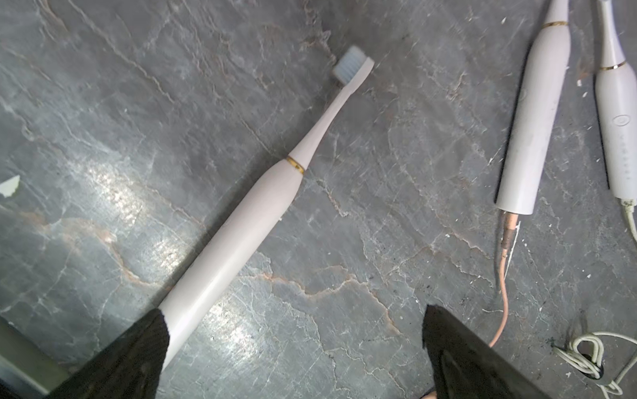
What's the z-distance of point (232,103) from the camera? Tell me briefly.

Maybe 14 cm.

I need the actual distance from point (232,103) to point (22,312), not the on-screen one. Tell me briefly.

Around 15 cm, point to point.

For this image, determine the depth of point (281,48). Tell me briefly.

Approximately 15 cm.

